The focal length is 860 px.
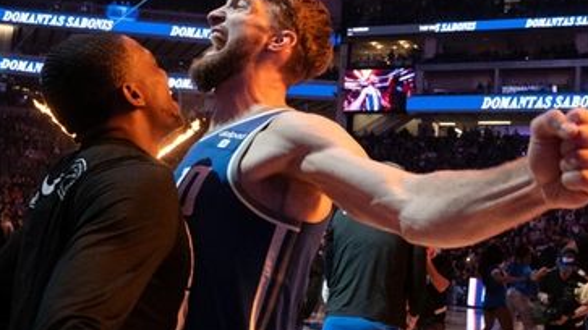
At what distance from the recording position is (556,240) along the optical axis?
20.0m

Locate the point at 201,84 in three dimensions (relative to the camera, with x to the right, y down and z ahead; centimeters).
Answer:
(-24, -21, 230)

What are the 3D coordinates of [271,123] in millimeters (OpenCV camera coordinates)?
(-50, -93, 1944)

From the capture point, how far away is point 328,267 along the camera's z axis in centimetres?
523

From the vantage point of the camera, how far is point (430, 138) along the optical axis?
37.2 m

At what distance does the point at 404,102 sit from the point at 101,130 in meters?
32.1

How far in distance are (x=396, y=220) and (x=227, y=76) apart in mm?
755

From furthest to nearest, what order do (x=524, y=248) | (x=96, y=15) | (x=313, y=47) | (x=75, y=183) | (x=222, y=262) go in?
(x=96, y=15)
(x=524, y=248)
(x=313, y=47)
(x=222, y=262)
(x=75, y=183)

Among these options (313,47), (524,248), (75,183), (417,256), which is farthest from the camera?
(524,248)

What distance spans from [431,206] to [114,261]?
593mm

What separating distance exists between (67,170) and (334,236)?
12.6 feet

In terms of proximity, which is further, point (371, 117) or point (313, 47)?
point (371, 117)

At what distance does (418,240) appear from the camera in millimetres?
1651

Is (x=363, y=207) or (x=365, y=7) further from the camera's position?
(x=365, y=7)

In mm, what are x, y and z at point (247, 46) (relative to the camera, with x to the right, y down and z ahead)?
(-121, -308, 2229)

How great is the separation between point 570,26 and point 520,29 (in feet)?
7.57

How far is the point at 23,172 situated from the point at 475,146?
17.7 m

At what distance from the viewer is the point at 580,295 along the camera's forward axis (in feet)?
13.4

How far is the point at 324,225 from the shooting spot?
2064 mm

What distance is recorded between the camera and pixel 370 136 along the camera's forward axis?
3920 centimetres

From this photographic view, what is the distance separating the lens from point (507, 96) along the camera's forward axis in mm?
36151

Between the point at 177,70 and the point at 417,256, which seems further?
the point at 177,70

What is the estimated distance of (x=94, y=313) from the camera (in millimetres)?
1329
